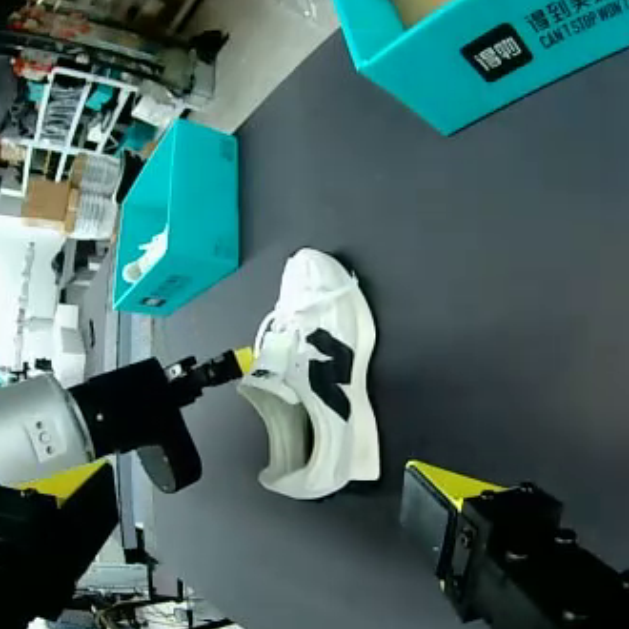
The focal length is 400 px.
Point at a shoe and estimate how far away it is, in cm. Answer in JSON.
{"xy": [304, 385], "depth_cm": 39.5}
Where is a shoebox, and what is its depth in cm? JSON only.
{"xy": [185, 191], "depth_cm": 66.6}
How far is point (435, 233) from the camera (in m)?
0.375
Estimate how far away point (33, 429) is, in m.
0.232
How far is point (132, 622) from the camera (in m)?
3.445
